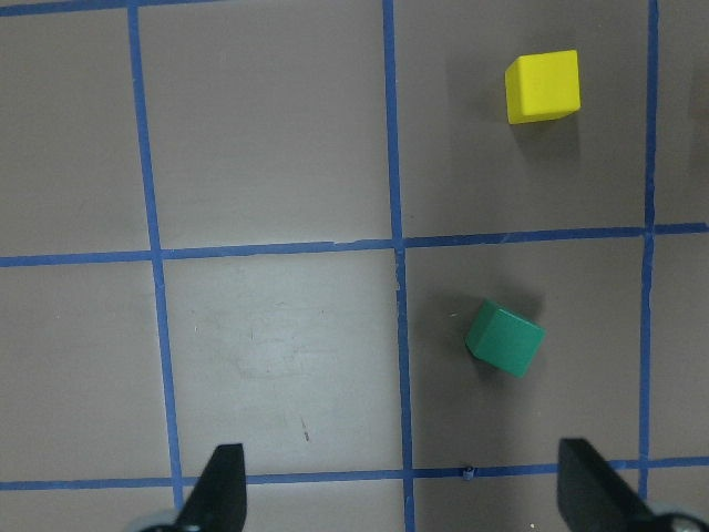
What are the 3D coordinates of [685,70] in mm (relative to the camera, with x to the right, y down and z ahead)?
(304, -181, 475)

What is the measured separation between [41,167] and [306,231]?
26.6cm

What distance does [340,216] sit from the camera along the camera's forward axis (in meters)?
0.50

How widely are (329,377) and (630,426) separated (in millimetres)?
310

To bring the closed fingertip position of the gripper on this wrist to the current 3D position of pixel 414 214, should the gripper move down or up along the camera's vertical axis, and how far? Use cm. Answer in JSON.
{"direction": "up", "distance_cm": 10.8}

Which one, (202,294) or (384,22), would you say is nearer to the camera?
(384,22)

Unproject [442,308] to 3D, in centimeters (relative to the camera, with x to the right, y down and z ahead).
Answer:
(8.3, 4.3, 50.8)

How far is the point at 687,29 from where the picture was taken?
0.47 metres

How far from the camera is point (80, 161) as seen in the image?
1.635 ft

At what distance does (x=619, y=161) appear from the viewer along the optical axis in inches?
19.16

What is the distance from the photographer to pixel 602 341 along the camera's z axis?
509 mm

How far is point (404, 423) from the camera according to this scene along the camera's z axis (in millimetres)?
524

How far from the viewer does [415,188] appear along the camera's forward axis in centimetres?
49.4

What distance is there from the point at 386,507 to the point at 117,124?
470mm

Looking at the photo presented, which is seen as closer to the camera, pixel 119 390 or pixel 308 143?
pixel 308 143

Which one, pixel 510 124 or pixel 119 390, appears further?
pixel 119 390

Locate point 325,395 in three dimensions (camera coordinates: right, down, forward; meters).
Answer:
(-0.035, 0.133, 0.523)

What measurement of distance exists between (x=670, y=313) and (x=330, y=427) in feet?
1.17

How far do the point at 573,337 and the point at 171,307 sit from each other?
15.85 inches

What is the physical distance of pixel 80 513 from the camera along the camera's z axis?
0.55 meters

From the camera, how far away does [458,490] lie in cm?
53.2

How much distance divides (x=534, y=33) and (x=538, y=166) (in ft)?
0.40

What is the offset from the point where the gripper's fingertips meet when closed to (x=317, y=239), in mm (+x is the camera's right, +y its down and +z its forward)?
(-53, -83, 342)

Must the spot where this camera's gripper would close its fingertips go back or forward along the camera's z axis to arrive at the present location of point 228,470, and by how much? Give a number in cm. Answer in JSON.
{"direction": "back", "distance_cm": 3.0}

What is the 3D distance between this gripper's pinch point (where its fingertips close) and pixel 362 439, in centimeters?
38.7
